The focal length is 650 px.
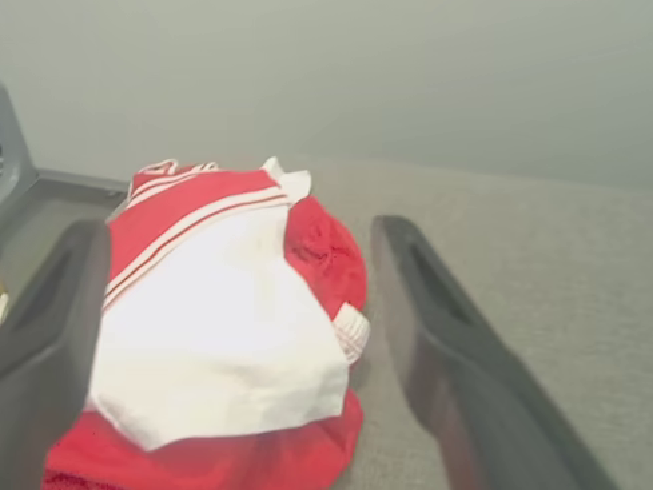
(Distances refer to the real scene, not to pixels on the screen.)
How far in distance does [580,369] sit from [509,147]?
18.62 inches

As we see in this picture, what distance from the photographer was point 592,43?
2.211ft

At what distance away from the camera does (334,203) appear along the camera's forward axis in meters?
0.471

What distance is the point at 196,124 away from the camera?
2.891 ft

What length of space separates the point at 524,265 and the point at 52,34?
720mm

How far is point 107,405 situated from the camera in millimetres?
250

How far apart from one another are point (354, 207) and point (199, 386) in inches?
9.16

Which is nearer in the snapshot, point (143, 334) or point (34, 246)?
point (143, 334)

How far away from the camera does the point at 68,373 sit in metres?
0.082

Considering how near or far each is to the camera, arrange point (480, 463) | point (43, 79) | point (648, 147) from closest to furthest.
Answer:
point (480, 463) < point (648, 147) < point (43, 79)

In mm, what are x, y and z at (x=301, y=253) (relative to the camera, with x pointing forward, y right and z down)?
(361, -14, 4)

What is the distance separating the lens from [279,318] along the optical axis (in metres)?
0.284

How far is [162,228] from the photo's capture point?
31.2cm

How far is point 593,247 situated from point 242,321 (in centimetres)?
24.9

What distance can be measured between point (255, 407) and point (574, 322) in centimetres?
19.6

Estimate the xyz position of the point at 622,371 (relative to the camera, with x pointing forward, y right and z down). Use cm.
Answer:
(34.5, 14.5, 6.2)

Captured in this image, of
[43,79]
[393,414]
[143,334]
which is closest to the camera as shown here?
[143,334]

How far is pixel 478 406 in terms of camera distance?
76mm

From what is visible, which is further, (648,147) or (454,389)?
(648,147)

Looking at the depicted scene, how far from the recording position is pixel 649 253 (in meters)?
0.418

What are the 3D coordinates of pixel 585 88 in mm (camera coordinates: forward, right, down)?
(708, 271, -165)

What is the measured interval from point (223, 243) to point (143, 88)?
0.640 meters
